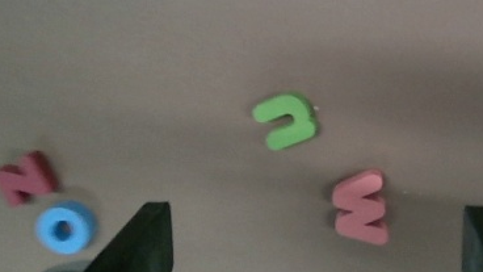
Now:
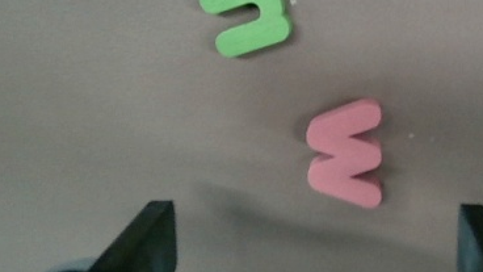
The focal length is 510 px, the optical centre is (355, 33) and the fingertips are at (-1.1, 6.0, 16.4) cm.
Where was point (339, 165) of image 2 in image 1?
[356, 217]
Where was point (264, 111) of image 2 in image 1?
[301, 184]
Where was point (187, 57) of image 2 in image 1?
[246, 150]
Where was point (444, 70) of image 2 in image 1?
[424, 145]
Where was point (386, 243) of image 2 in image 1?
[394, 268]
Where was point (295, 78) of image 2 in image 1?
[322, 159]
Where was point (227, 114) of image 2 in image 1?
[276, 188]
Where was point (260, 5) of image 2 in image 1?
[294, 115]
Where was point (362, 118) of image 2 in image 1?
[370, 184]
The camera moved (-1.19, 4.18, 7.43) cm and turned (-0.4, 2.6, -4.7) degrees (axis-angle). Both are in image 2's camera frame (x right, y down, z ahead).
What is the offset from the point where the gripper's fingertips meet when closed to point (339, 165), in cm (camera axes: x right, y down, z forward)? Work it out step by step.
Same point in image 1: (356, 217)
Lens distortion: small
Without the rotation = (356, 217) rotated by (0.4, -2.6, 4.7) degrees = (318, 212)
Disparity in y = 212 - 165 = 47 px
Pixels from centre = 212 - 33 = 179 px
Depth = (focal length * move down - pixels from centre * move ahead) / disparity = (510 * 4.18 - 179 * 7.43) / 47 = (2131.8 - 1329.97) / 47 = 801.83 / 47 = 17.1 cm
Right of the camera = (x - centre x) * depth / focal length = (339 - 355) * 17.1 / 510 = -0.5 cm
Down from the camera = (y - centre y) * depth / focal length = (165 - 33) * 17.1 / 510 = 4.4 cm
Offset = (right, down, depth) - fingertips = (-0.5, 4.4, 17.1) - (-1.1, 6.0, 16.4) = (0.6, -1.6, 0.7) cm
If I closed now, would that point be between the fingertips? maybe
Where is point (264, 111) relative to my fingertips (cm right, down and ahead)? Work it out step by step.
Same point in image 1: (301, 184)
Lens distortion: small
Without the rotation = (301, 184) rotated by (0.4, -2.6, 4.7) degrees = (265, 175)
Disparity in y = 175 - 111 = 64 px
Pixels from centre = 175 - 33 = 142 px
Depth = (focal length * move down - pixels from centre * move ahead) / disparity = (510 * 4.18 - 142 * 7.43) / 64 = (2131.8 - 1055.06) / 64 = 1076.74 / 64 = 16.8 cm
Right of the camera = (x - centre x) * depth / focal length = (264 - 355) * 16.8 / 510 = -3.0 cm
Down from the camera = (y - centre y) * depth / focal length = (111 - 33) * 16.8 / 510 = 2.6 cm
Offset = (right, down, depth) - fingertips = (-3.0, 2.6, 16.8) - (-1.1, 6.0, 16.4) = (-1.9, -3.4, 0.4) cm
If I closed now, would that point be between the fingertips? no
